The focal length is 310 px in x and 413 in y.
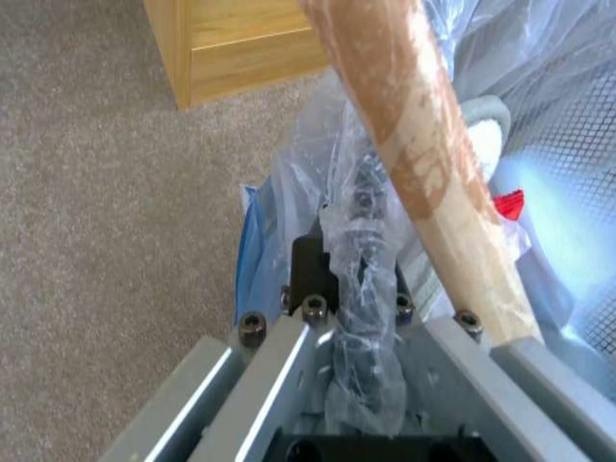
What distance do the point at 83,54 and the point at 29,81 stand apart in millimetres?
71

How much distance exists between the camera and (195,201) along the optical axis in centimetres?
43.7

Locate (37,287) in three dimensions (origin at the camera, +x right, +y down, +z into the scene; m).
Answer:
(-0.305, 0.046, 0.350)

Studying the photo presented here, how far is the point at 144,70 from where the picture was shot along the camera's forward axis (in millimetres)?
460

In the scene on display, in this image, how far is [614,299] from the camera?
0.670 ft

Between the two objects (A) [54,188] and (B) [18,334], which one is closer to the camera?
(B) [18,334]

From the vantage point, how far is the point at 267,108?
519 millimetres

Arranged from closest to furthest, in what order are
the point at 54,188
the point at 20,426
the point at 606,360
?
the point at 606,360 < the point at 20,426 < the point at 54,188

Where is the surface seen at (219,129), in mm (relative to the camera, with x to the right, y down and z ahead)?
(-133, -119, 478)

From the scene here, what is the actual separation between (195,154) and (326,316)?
406 millimetres

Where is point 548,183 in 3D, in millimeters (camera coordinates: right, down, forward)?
(164, -26, 209)

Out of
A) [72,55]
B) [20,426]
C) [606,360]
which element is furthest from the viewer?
[72,55]

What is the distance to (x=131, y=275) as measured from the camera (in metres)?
0.386

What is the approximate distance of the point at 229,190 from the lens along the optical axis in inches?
18.07

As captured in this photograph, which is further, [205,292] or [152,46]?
[152,46]

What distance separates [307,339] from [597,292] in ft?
0.770

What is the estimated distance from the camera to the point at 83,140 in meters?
0.406

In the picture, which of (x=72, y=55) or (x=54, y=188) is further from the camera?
(x=72, y=55)

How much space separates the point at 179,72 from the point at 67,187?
178 mm

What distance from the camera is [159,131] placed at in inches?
17.49

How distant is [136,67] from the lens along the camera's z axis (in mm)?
457

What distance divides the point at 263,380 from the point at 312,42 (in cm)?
49.8

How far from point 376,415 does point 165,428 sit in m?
0.061
